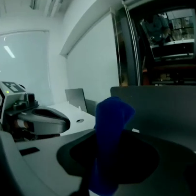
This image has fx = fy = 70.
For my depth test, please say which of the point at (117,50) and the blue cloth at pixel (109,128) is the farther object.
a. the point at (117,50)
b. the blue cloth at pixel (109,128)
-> a
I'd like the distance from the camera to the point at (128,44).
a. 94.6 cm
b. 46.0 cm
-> b
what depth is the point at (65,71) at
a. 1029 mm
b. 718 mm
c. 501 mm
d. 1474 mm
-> d
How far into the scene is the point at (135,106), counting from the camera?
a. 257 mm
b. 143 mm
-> a
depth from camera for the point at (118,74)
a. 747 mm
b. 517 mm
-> b
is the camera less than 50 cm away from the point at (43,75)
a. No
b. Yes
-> a
